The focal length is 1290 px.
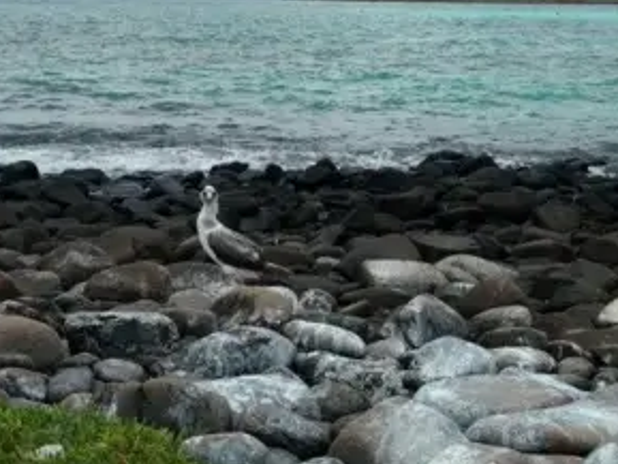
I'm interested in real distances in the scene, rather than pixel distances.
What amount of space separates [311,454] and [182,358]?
155cm

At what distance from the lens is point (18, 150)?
2232 centimetres

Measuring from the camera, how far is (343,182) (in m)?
17.1

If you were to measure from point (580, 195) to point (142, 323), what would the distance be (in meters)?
9.09

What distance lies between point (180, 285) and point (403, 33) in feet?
216

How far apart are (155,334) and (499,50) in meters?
48.1

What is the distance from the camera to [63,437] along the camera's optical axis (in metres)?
5.44

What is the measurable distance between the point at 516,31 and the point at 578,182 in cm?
6131

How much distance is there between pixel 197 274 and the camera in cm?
1058

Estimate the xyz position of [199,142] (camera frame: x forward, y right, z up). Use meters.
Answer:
(23.59, -1.99, 1.64)

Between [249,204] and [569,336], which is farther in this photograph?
[249,204]

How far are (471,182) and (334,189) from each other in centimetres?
178

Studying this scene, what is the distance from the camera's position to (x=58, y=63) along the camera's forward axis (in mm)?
43384

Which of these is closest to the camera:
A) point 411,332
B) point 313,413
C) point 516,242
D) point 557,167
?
point 313,413

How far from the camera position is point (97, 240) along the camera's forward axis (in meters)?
11.7

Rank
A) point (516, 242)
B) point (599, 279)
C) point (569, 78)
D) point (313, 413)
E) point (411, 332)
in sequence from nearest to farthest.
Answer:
point (313, 413) < point (411, 332) < point (599, 279) < point (516, 242) < point (569, 78)

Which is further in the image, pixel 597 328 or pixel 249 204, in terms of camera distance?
pixel 249 204

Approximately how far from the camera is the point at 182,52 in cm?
5146

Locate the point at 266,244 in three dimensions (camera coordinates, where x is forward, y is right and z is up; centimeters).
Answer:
(1281, -42, -13)

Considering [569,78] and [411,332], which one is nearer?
[411,332]

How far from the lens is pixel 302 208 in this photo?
585 inches

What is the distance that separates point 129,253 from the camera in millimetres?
11400

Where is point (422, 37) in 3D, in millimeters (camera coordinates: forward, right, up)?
(67955, 6012, 10324)
